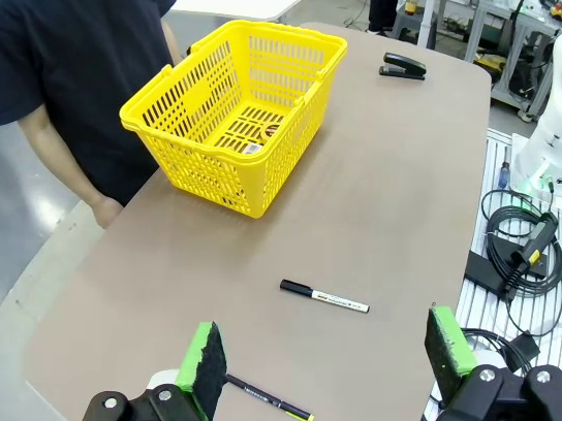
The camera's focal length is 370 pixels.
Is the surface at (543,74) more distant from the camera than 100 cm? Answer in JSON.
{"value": true}
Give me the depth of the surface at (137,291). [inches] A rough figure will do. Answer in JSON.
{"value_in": 22}
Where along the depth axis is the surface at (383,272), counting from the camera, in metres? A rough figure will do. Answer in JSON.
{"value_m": 0.57}
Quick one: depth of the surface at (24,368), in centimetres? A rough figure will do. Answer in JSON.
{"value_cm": 48}
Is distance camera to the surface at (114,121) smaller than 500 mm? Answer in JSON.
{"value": false}
